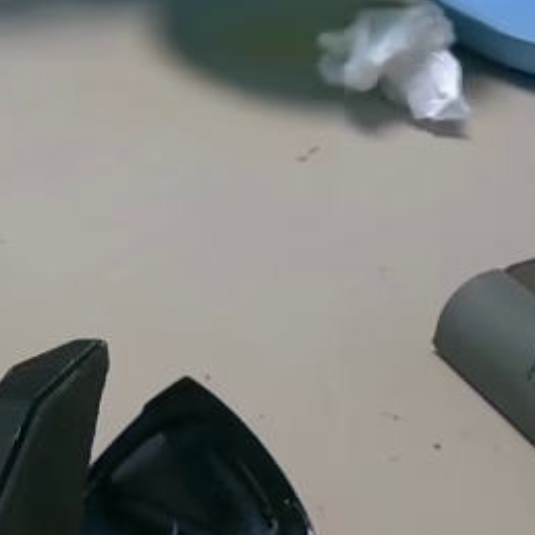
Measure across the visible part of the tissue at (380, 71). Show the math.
Actual size ≈ 5.9 cm
Edge pixels: (327, 81), (455, 58)
Size in the image = √((455 - 327)² + (81 - 58)²) = 130 px
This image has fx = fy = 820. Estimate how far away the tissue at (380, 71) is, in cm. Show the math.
Depth = focal length · actual size / size in the image = 820 · 5.9 / 130 = 37.2 cm
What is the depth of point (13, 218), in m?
0.280
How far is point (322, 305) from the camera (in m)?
0.261
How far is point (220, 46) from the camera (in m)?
0.417
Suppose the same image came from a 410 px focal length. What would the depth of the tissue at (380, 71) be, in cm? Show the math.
Depth = focal length · actual size / size in the image = 410 · 5.9 / 130 = 18.6 cm
